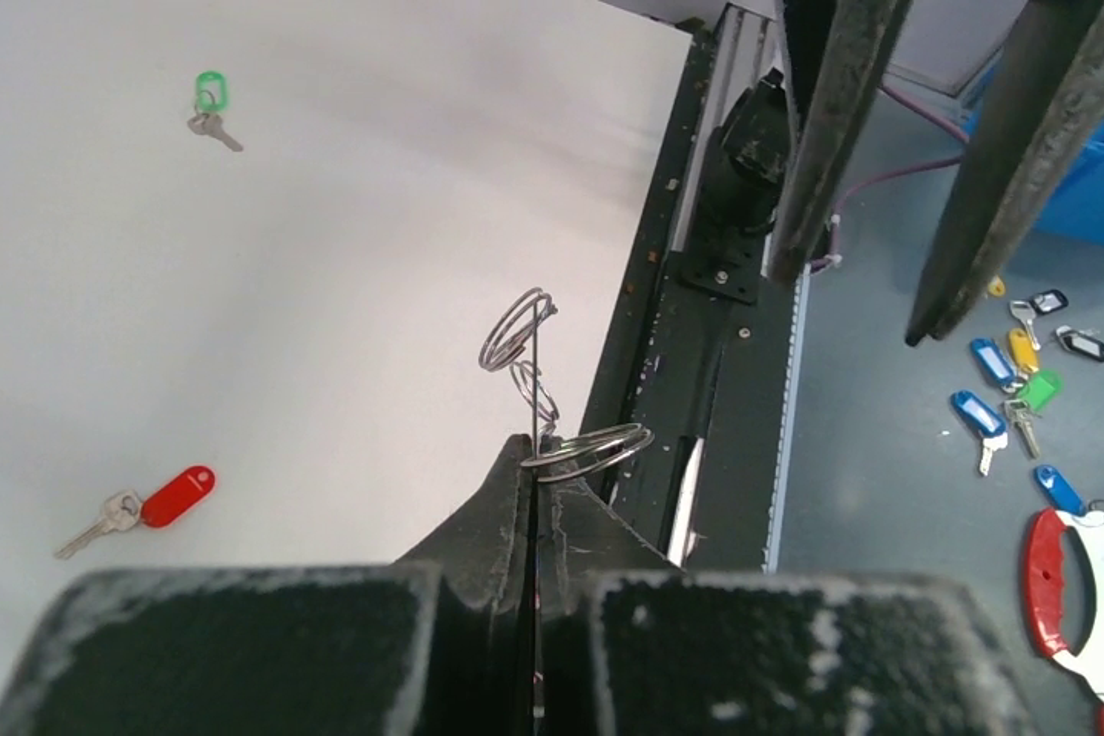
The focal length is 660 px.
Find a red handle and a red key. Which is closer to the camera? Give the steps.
Red handle: pixel (1043, 560), depth ≈ 50.4 cm
Red key: pixel (189, 486), depth ≈ 42.5 cm
Compare the depths: 42.5 < 50.4
Closer to the camera: red key
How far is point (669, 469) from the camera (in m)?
0.49
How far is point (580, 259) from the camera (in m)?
0.57
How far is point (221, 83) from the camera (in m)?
0.58
